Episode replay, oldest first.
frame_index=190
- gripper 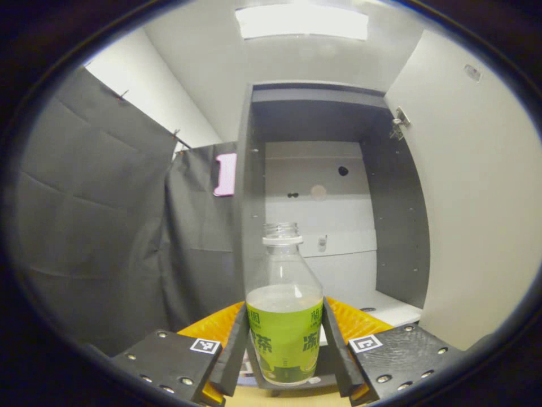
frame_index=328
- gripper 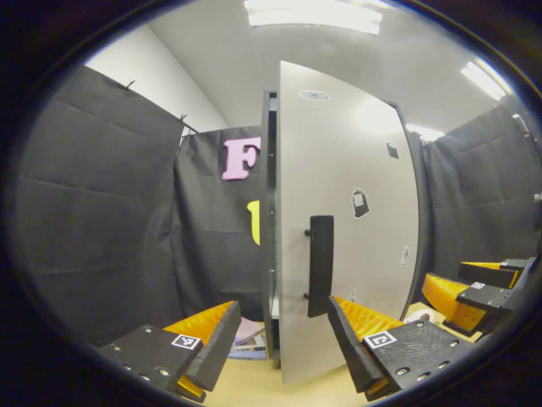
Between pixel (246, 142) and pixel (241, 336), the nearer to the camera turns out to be pixel (241, 336).
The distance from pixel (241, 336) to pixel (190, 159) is 1276 mm.
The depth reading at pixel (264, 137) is 412 mm.
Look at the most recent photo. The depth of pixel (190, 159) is 1211 mm.
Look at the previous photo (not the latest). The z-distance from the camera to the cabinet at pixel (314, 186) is 620 mm.
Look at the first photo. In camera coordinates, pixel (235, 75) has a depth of 1665 mm.
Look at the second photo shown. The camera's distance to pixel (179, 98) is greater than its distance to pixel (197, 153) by 332 mm.
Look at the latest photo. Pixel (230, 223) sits 1079 mm from the camera.
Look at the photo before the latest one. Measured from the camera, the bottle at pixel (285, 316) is 99 mm away.
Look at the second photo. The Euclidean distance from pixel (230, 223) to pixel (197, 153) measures 650 mm.
